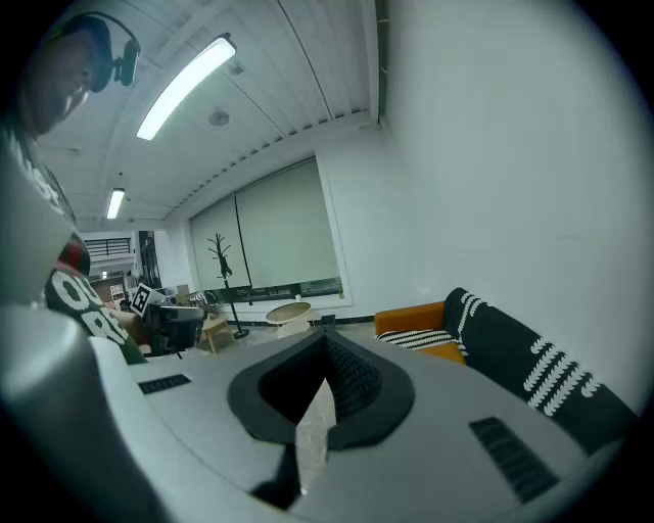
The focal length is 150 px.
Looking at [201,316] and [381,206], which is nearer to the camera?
[201,316]

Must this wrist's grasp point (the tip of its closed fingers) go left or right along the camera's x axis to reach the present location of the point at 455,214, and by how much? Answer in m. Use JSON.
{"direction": "right", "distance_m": 0.831}

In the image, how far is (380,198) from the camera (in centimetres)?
176.1

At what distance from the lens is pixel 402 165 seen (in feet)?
5.138

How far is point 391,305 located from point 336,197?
1571 mm

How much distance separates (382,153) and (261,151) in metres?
1.843

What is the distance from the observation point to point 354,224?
188.7 centimetres

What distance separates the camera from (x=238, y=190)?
8.256ft

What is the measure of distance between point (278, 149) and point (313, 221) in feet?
4.062

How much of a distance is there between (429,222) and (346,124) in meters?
1.662

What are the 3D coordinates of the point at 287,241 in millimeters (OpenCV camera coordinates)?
(-624, -256, 2318)

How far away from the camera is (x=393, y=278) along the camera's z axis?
183.3 cm

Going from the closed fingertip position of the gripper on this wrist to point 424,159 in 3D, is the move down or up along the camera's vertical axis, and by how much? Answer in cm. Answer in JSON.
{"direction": "up", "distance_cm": 85.5}

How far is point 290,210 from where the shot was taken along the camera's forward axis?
2.248 m

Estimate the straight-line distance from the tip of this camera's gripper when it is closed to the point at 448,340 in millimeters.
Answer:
1155

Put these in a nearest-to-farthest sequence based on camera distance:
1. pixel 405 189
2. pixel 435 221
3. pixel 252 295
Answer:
1. pixel 435 221
2. pixel 405 189
3. pixel 252 295

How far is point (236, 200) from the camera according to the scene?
255.2 cm

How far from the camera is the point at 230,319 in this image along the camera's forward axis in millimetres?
2685

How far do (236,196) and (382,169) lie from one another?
2533mm

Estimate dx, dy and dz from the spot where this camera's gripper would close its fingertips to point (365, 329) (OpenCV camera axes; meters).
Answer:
(0.474, 0.850, 1.730)

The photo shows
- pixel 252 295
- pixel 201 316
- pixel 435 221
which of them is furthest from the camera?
pixel 252 295

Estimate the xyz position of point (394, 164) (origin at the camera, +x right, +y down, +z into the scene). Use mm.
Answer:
(819, -1151, 1657)

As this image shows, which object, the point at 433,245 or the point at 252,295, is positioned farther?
the point at 252,295

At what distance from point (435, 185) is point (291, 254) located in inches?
78.22

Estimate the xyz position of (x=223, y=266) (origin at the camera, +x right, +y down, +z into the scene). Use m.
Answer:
(-1.689, 0.126, 2.212)

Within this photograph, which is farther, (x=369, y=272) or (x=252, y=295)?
(x=252, y=295)

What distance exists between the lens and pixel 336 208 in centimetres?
192.4
